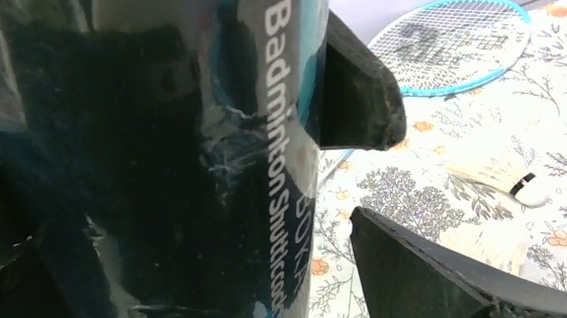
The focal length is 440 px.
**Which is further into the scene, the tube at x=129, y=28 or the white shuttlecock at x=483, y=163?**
white shuttlecock

